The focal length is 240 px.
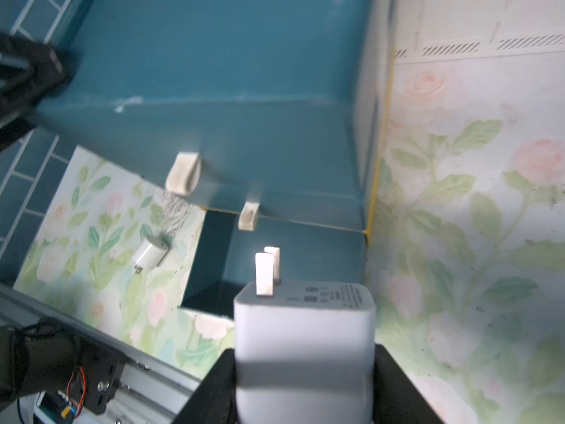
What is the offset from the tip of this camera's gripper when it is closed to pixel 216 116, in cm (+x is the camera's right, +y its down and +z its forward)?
(-3.2, -8.8, 0.3)

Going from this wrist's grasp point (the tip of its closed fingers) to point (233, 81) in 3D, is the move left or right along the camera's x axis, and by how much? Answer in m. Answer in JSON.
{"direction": "left", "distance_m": 0.023}

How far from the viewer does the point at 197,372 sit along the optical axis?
302 mm

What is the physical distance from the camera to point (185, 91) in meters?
0.096

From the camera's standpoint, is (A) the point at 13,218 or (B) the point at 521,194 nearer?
(B) the point at 521,194

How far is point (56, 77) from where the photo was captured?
12.6 cm

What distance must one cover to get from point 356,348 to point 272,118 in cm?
7.9

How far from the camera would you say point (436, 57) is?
0.988 ft

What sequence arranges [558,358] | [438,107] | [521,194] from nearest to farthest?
[558,358], [521,194], [438,107]

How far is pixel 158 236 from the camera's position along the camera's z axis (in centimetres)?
39.4

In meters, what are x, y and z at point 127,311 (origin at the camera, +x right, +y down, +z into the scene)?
(-0.233, 0.141, 0.371)

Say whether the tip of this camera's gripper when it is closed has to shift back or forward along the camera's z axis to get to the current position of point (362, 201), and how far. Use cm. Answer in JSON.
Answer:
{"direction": "forward", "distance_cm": 5.2}

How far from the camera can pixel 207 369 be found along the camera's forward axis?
0.298m

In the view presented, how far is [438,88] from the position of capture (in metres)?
0.295

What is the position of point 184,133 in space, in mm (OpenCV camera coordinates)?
(-45, -34, 116)

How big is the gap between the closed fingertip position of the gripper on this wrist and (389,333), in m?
0.190

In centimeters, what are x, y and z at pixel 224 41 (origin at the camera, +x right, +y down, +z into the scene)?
(-2.2, -6.3, 9.8)

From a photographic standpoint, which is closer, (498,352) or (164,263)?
(498,352)

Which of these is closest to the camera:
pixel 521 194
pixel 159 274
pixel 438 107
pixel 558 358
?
pixel 558 358

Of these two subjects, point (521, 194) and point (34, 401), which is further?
point (34, 401)

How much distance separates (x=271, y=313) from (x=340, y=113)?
0.065 metres

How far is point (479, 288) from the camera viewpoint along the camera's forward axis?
22.1cm

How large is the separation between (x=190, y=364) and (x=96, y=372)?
0.492 feet

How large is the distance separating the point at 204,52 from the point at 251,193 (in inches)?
3.66

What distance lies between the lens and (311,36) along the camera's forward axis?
0.082 meters

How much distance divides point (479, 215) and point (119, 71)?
315mm

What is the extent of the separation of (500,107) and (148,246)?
47.7cm
